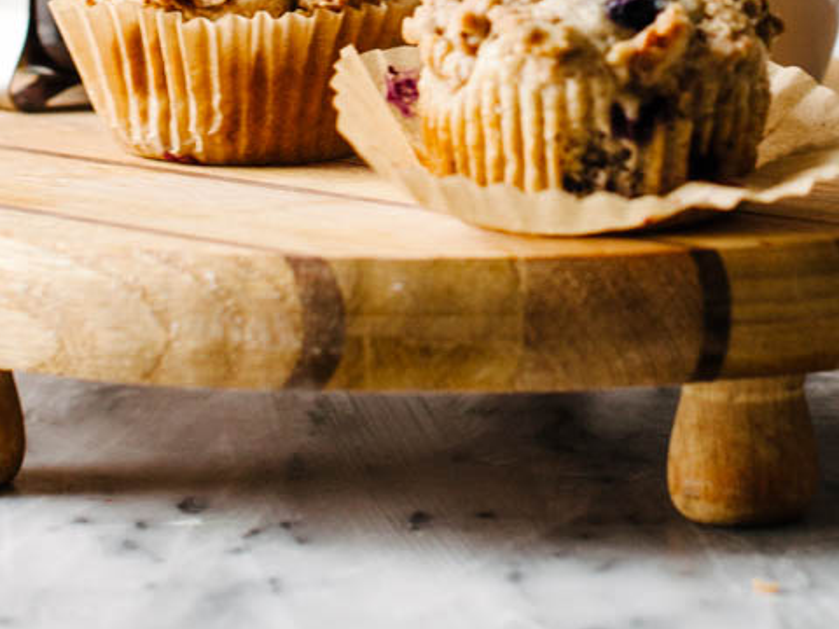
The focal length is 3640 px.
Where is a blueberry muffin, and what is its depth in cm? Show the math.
Pixel: (589, 65)
Opposite edges: (420, 62), (768, 69)
Size in the image = sqrt((768 - 420)**2 + (69 - 62)**2) = 348 px
True size ~ 6.9 cm
Distance from the camera = focal length * true size / size in the image = 3640 * 6.9 / 348 = 72.2 cm
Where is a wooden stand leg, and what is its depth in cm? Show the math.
Pixel: (743, 453)
Opposite edges: (689, 518), (801, 380)
Size in the image = sqrt((801 - 689)**2 + (518 - 380)**2) = 178 px
True size ~ 3.5 cm
Distance from the camera = focal length * true size / size in the image = 3640 * 3.5 / 178 = 71.6 cm
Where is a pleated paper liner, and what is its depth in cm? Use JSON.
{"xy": [778, 170], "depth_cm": 73.7}
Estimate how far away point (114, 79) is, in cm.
77.5
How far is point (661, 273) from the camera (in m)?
0.687
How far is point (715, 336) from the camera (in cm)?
68.9
